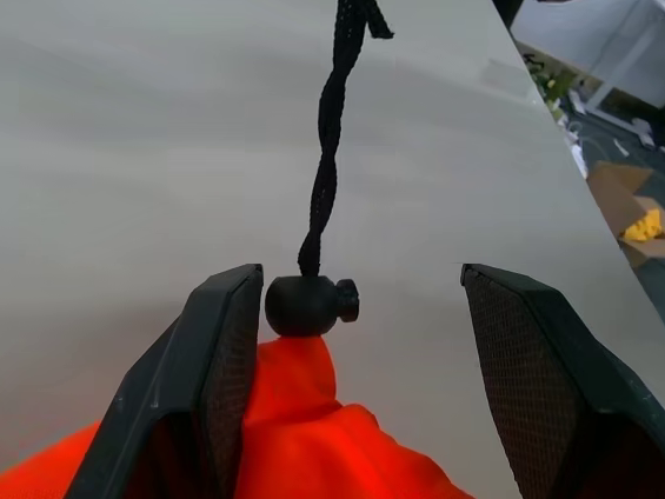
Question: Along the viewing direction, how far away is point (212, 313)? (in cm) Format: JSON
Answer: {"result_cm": 7.4}

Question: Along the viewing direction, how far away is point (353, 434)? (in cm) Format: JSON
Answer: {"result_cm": 9.8}

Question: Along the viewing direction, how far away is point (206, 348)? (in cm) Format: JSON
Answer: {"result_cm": 6.6}

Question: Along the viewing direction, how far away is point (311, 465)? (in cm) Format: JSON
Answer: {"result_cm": 8.8}

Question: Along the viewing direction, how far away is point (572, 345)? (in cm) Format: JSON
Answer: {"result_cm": 6.8}

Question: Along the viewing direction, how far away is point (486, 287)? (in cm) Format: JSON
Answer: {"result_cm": 9.3}

